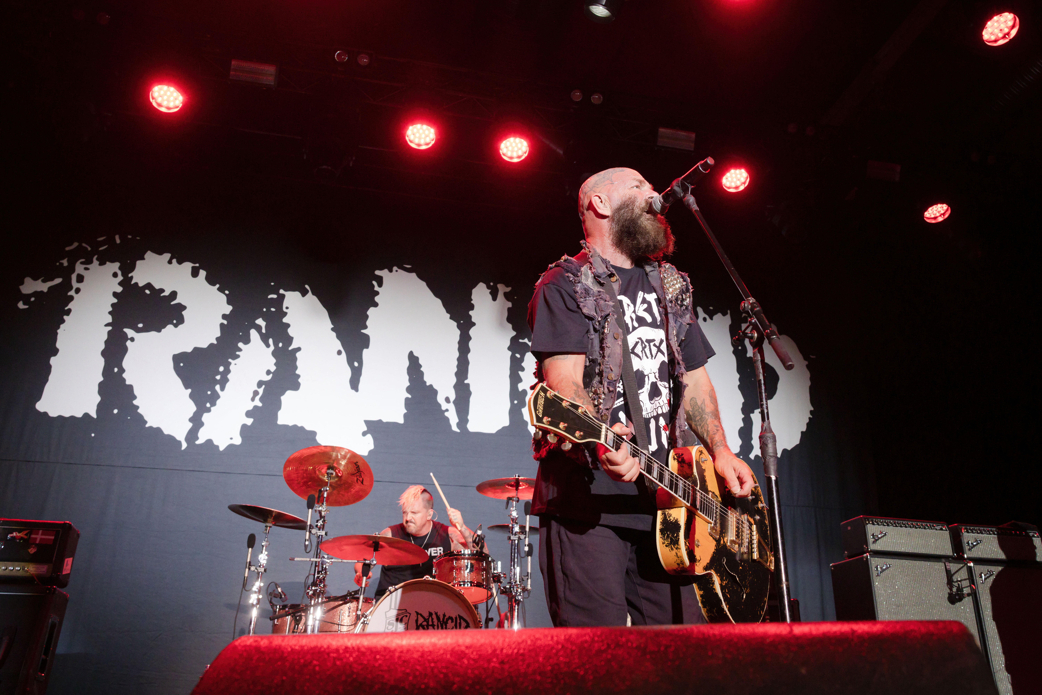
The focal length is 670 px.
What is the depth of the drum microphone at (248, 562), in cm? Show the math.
Edges: (252, 533), (245, 589)
True size across the view ~ 42.4 cm
Apparent size = sqrt((252 - 245)**2 + (589 - 533)**2) = 56 px
Depth = focal length * true size / apparent size = 670 * 42.4 / 56 = 507.3 cm
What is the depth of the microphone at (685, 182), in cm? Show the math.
Edges: (651, 211), (712, 158)
True size across the view ~ 30.4 cm
Apparent size = sqrt((712 - 651)**2 + (211 - 158)**2) = 81 px
Depth = focal length * true size / apparent size = 670 * 30.4 / 81 = 251.5 cm
